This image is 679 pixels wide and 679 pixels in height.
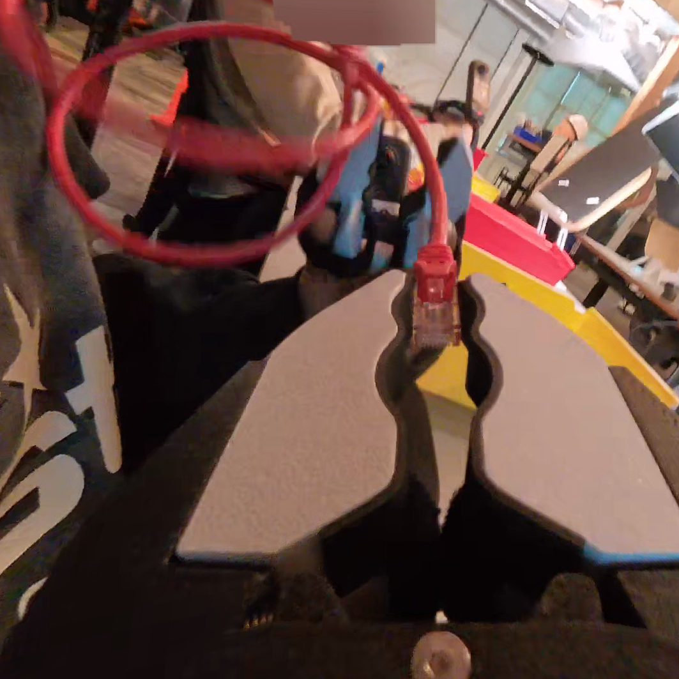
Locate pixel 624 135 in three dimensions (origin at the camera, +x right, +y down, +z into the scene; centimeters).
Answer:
(77.7, -55.3, 123.8)

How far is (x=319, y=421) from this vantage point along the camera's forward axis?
0.085 m

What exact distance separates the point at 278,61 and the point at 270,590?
94.9 centimetres

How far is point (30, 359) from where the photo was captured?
8.82 inches

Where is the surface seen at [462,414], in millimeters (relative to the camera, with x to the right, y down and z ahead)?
(122, 71, 478)

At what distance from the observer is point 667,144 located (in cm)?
78.4

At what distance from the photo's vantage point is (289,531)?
0.230 ft

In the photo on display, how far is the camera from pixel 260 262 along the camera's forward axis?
28.31 inches

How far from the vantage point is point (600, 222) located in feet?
13.423

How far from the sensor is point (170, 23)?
2.014ft

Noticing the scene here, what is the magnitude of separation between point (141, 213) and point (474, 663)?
1.250 metres

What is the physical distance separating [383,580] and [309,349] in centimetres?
23.3

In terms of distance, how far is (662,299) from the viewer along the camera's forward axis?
226.1 cm

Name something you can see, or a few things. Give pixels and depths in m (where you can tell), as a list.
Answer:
- red bin (517,242): 0.953 m
- yellow bin (603,335)
